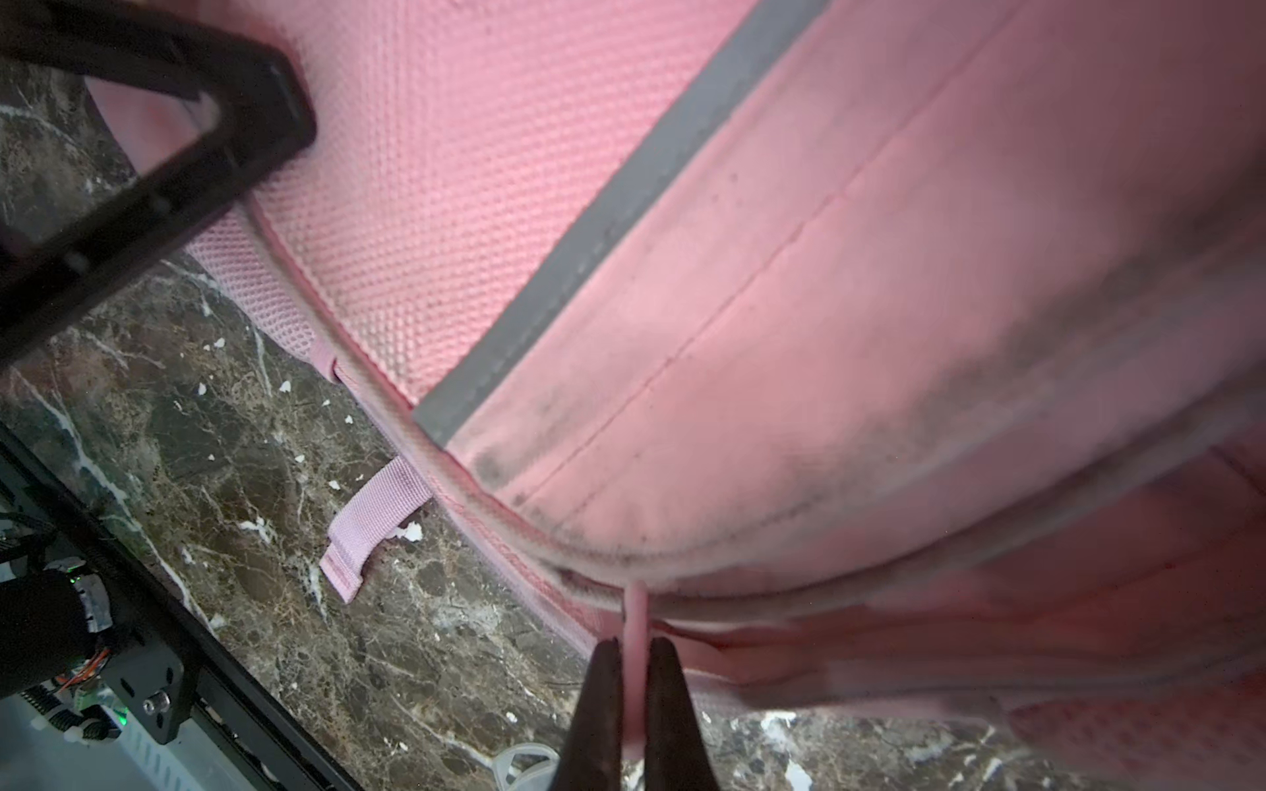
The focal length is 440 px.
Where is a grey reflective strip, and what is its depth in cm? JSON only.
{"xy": [534, 300], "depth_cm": 7.8}
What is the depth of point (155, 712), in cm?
27.7
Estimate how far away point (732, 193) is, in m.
0.066
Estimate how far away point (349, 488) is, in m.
0.222
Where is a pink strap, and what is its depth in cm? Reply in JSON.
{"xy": [393, 492], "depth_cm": 21.0}
